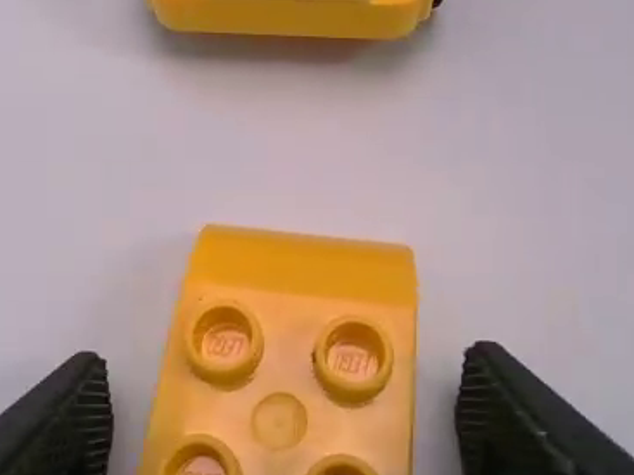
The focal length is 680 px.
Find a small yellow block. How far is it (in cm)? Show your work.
Position in the image: (277, 420)
Edges: (158, 387), (413, 396)
Apparent size = √((413 − 158)² + (396 − 387)²) = 255 px
True size ≈ 3.1 cm
Depth = focal length × true size / apparent size = 680 × 3.1 / 255 = 8.3 cm
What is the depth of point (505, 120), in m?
0.128
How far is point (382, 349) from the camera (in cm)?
8.1
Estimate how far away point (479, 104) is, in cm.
13.0
